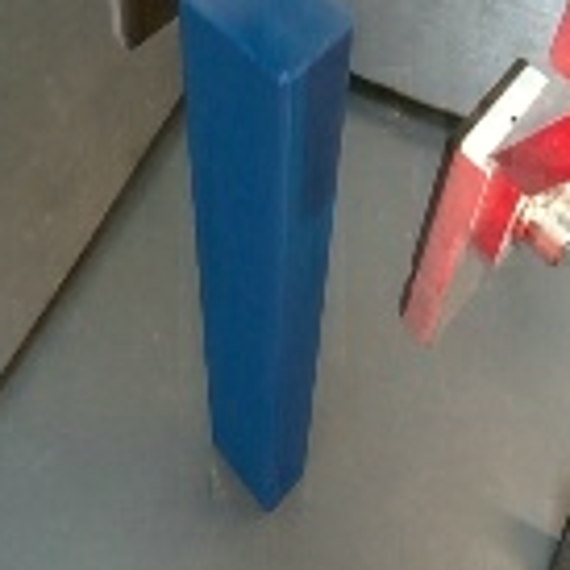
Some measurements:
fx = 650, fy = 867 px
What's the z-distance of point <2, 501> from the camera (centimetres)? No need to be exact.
approximately 23 centimetres
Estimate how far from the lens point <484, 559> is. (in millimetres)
approximately 233 millimetres
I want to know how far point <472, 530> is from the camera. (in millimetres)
approximately 238 millimetres
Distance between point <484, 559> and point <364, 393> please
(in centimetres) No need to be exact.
approximately 6 centimetres
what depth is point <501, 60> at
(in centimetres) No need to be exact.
approximately 32 centimetres
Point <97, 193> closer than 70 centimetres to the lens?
yes
